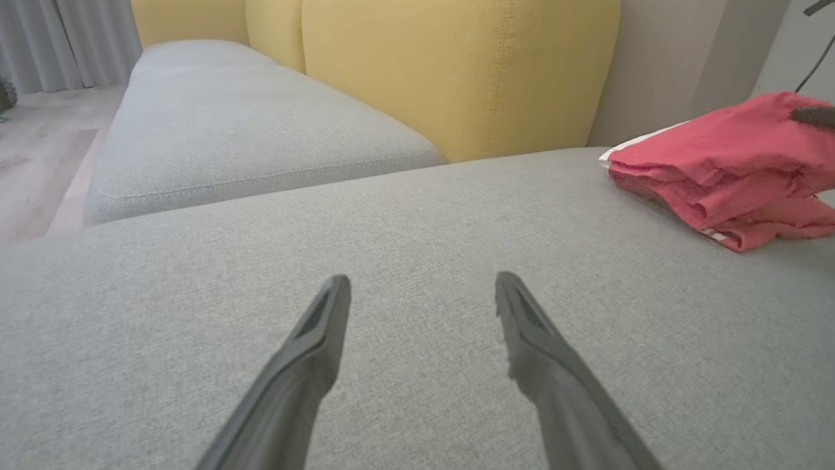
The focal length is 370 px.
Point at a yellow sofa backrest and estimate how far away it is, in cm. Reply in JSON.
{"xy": [459, 49], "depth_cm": 64.4}
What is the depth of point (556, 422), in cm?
6.9
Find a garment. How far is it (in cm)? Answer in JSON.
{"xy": [737, 169], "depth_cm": 29.9}
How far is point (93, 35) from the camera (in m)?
2.551
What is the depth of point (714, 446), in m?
0.176
